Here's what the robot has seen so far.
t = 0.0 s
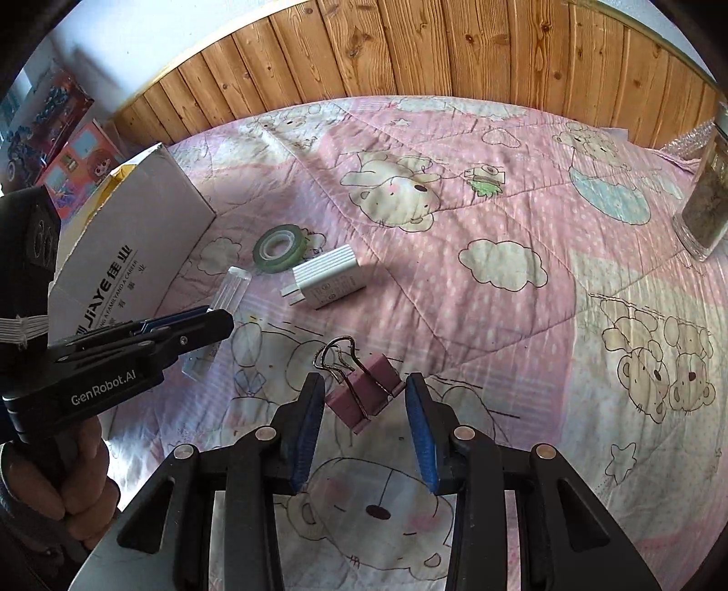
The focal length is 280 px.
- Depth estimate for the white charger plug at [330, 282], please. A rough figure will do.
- Around 0.18 metres
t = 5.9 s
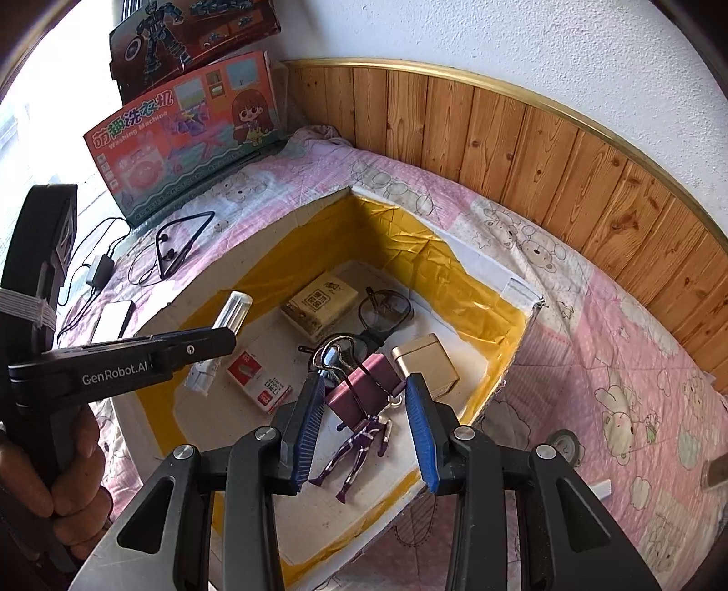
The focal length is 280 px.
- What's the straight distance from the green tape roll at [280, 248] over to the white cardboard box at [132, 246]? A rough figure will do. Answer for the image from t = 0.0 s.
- Around 0.15 metres
